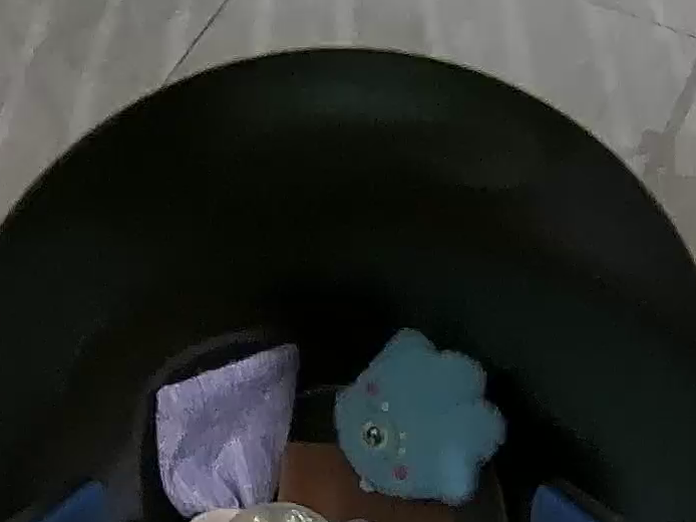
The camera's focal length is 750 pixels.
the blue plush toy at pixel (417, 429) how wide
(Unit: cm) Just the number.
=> 8.3
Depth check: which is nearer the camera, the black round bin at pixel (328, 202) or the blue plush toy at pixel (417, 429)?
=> black round bin
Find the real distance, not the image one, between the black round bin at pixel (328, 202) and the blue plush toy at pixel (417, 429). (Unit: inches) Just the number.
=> 5.4
